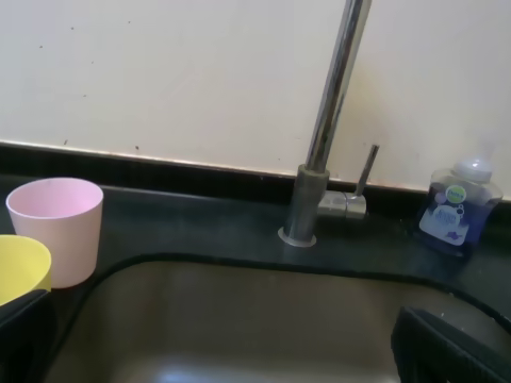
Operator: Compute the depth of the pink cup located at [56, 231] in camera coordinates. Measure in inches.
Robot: About 10.5 inches.
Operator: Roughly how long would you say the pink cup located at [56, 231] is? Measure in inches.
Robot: About 3.9 inches.
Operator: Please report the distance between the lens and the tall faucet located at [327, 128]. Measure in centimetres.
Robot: About 34.3 centimetres.
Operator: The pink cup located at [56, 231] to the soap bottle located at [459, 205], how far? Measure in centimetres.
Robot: About 41.0 centimetres.
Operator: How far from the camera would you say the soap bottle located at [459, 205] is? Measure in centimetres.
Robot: About 38.7 centimetres.
